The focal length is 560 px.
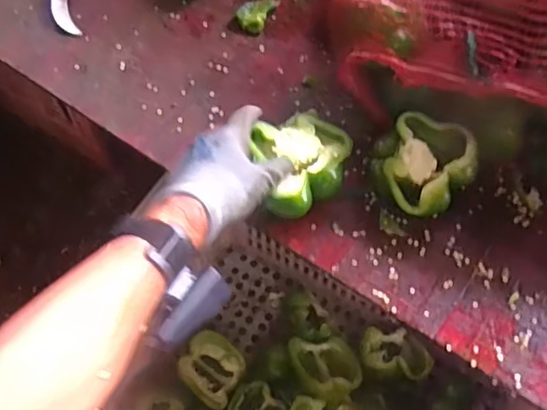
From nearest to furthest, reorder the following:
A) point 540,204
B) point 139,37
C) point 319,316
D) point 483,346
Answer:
1. point 483,346
2. point 540,204
3. point 139,37
4. point 319,316

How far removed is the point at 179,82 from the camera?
634 mm

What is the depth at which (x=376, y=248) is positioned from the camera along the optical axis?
53.2cm

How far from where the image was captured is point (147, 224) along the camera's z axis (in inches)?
14.63

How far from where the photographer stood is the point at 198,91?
63.0 centimetres

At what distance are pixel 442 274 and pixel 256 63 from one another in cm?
31.4

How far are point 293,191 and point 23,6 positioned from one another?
0.443 meters

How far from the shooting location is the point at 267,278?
890 mm

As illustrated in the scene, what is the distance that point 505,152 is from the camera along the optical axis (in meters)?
0.586

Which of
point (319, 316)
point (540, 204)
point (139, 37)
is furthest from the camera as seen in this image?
point (319, 316)

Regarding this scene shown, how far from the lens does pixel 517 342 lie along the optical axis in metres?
0.493

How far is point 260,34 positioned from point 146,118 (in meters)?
0.178

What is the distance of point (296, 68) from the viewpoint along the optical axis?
0.650 meters

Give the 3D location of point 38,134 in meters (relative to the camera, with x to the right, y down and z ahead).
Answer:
(-0.421, -0.125, 1.008)

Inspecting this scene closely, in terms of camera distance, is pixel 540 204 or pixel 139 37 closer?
pixel 540 204

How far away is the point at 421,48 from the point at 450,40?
0.080 feet

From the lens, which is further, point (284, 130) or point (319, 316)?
point (319, 316)

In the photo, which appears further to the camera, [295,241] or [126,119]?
[126,119]

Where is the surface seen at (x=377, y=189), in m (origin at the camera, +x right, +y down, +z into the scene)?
(0.103, -0.014, 0.566)

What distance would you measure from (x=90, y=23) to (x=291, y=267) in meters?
0.439

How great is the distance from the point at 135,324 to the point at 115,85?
35.6 centimetres

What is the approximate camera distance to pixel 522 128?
1.794 feet

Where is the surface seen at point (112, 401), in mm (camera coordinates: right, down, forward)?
(-224, 273, 757)
